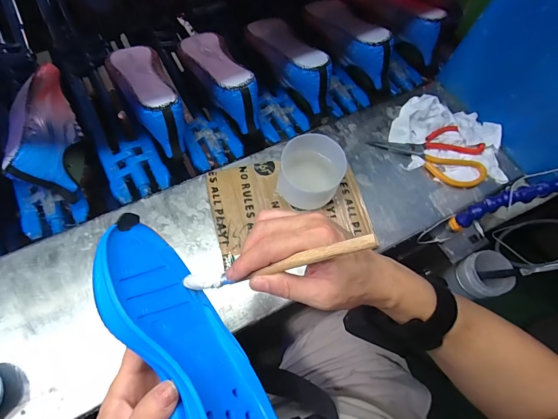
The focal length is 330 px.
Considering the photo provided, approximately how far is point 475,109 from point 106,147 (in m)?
0.686

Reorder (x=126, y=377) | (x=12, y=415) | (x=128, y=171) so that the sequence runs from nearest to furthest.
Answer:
1. (x=126, y=377)
2. (x=12, y=415)
3. (x=128, y=171)

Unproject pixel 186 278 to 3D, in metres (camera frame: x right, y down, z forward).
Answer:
(-0.090, 0.066, 0.314)

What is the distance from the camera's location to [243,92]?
1.754 ft

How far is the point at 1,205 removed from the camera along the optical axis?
511 millimetres

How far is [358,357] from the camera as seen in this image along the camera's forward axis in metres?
0.538

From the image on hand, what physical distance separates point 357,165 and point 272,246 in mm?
356

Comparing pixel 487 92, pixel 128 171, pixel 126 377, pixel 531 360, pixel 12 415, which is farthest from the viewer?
pixel 487 92

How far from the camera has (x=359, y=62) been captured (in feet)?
2.142

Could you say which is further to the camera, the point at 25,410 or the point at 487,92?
the point at 487,92

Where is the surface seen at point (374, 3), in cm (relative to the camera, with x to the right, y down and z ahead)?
(22.1, -48.3, 79.1)

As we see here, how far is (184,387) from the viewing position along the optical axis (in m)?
0.235

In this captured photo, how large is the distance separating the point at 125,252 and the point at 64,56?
22.91 inches

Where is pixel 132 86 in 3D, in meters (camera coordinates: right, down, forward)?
(-0.237, -0.198, 0.520)

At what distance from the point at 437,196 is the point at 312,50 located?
336 millimetres

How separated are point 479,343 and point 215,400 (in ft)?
0.757

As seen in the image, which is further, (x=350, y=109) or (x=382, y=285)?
(x=350, y=109)

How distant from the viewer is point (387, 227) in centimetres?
53.2

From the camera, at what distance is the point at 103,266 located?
0.254m

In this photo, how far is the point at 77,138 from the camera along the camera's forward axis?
1.743ft

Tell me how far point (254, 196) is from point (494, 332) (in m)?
0.334

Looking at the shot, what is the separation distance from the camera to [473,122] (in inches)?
25.32

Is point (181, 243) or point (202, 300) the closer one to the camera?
point (202, 300)
